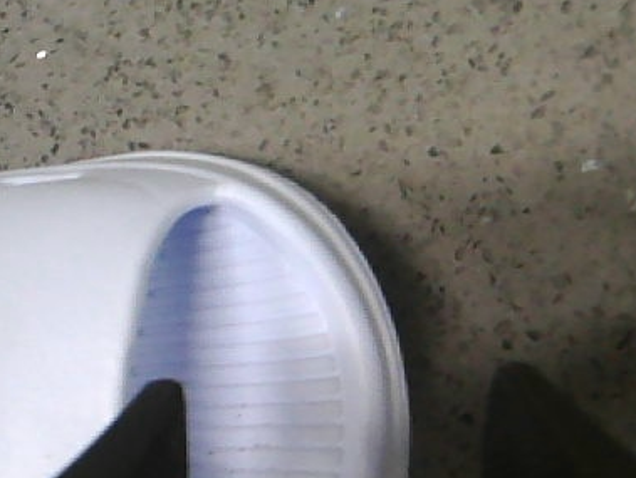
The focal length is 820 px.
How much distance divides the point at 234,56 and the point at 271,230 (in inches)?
2.50

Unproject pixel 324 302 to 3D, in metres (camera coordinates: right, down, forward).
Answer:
(0.001, 0.012, 0.158)

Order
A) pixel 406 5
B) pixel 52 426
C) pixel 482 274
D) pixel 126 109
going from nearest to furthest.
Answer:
pixel 52 426, pixel 482 274, pixel 406 5, pixel 126 109

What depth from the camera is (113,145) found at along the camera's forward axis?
0.714 feet

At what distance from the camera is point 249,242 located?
0.172 metres

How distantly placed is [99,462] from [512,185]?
114 mm

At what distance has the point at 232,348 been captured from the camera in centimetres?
17.1

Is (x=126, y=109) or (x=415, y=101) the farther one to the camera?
(x=126, y=109)

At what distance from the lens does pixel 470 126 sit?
183 millimetres

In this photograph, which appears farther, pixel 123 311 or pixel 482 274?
pixel 482 274

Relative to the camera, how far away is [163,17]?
0.221 metres

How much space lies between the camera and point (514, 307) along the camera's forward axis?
170 millimetres

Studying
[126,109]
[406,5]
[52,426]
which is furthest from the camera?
[126,109]

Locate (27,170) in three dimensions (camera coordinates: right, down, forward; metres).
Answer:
(-0.077, -0.018, 0.221)

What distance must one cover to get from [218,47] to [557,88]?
8.7 centimetres

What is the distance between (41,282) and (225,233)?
3.8cm

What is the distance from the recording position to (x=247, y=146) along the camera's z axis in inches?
7.98

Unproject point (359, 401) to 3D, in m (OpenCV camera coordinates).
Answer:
(0.008, 0.029, 0.149)

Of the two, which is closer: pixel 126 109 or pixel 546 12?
pixel 546 12

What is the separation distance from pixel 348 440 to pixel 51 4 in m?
0.159

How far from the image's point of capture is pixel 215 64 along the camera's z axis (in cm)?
21.2

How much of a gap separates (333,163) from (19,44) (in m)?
0.107

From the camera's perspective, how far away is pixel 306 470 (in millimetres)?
155
